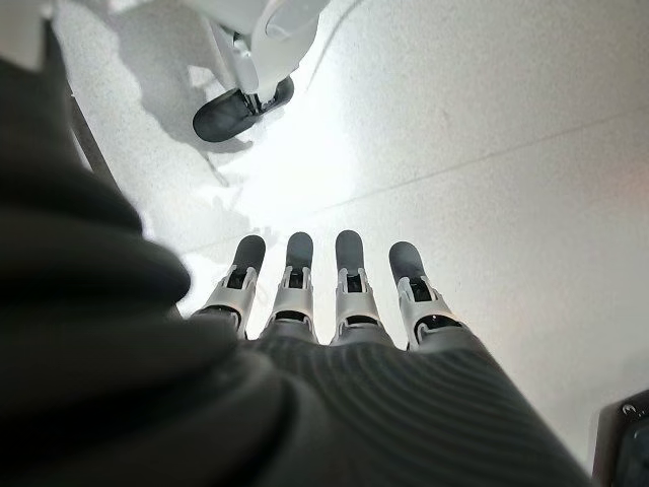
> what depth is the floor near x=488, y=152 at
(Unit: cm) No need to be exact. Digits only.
62
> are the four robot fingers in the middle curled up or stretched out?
stretched out
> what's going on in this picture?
a robot hand with dark-tipped, grey fingers reaches out over a pale, mostly bare surface, with a bright patch of light and some white and black robot-looking parts near the top.
